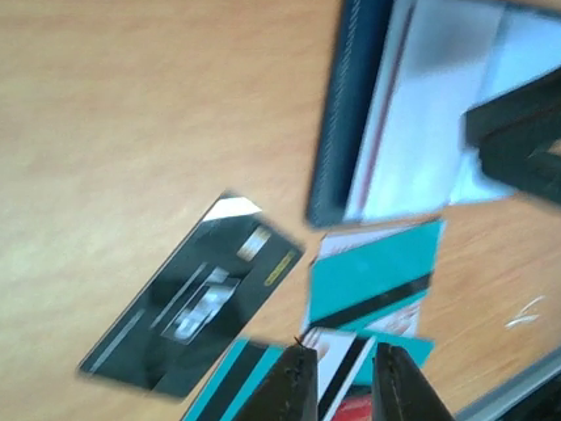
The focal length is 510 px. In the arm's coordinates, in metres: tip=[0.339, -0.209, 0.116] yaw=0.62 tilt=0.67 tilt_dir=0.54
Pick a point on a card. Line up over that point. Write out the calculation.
Card: at (190, 312)
Going straight down, the gripper lands at: (151, 172)
Error right in the image ≈ 0.005 m
Error up in the image ≈ -0.064 m
Image right, in the arm's axes = (cos(yaw), sin(yaw)) = (cos(0.62), sin(0.62)) = (0.814, 0.581)
Image up, in the arm's axes = (-sin(yaw), cos(yaw)) = (-0.581, 0.814)
Move = error right · image right + error up · image up = 0.005 · (0.814, 0.581) + (-0.064) · (-0.581, 0.814) = (0.041, -0.049) m
New position = tip + move = (0.339, -0.209) + (0.041, -0.049) = (0.380, -0.258) m
Distance to move = √(0.041² + (-0.049)²) = 0.064 m
Already lined up (within 0.02 m)? 0.064 ≥ 0.02, so no
